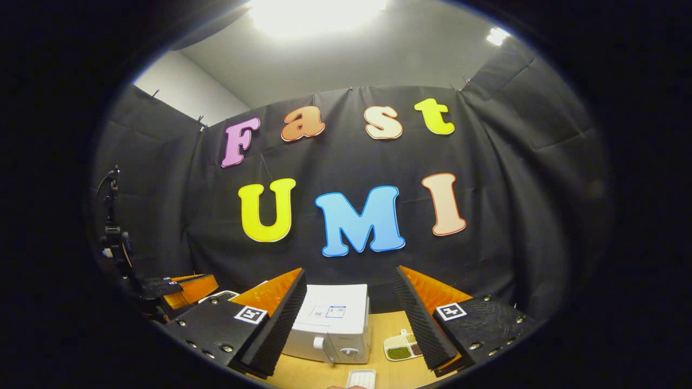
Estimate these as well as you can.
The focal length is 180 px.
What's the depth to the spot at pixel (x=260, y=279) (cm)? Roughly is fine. Around 66cm
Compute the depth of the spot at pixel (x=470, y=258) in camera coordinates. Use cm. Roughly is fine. Around 58cm
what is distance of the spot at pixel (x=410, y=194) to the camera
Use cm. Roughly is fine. Around 68cm
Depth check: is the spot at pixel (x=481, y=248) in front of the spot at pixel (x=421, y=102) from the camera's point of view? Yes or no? Yes
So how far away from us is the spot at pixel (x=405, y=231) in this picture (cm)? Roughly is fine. Around 65cm
